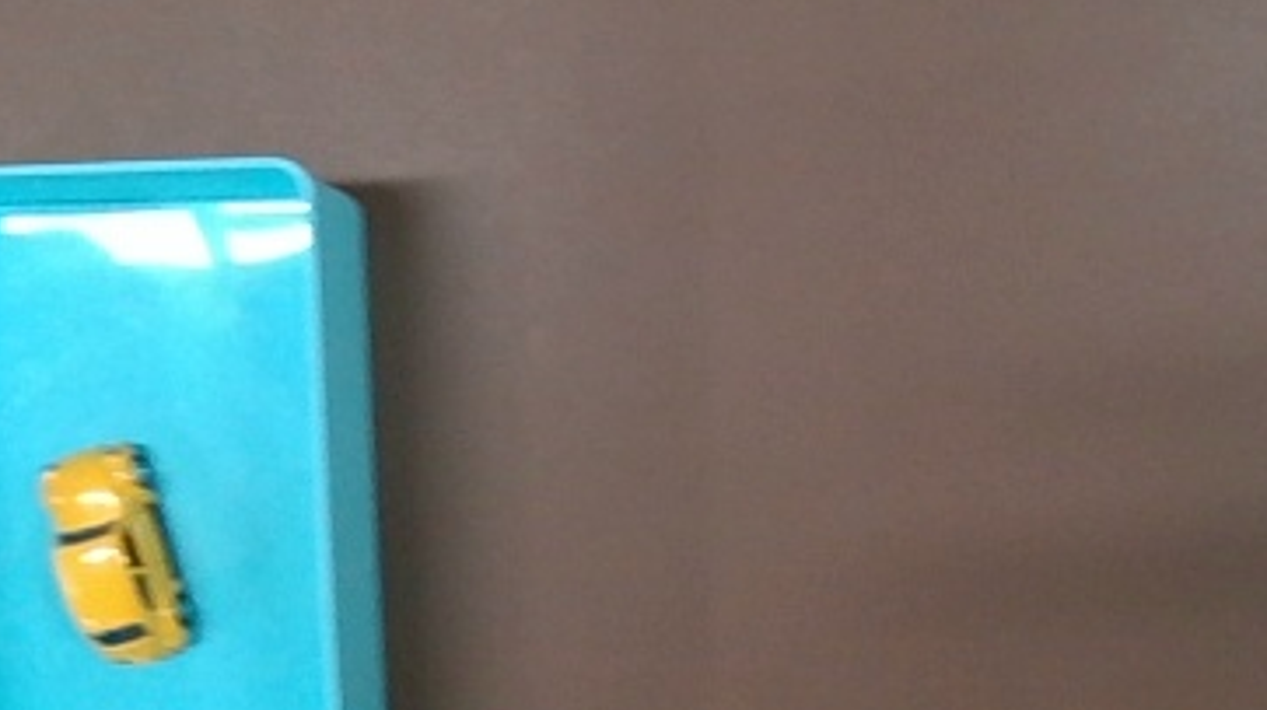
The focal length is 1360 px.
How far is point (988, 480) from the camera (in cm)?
62.3
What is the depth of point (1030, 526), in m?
0.625
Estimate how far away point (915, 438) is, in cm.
62.3
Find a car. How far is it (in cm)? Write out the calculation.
Position in the image: (120, 582)
Opposite edges: (85, 453), (141, 663)
Size in the image = √((141 - 85)² + (663 - 453)²) = 217 px
Real size ≈ 10.4 cm
Depth = focal length · real size / size in the image = 1360 · 10.4 / 217 = 65.2 cm
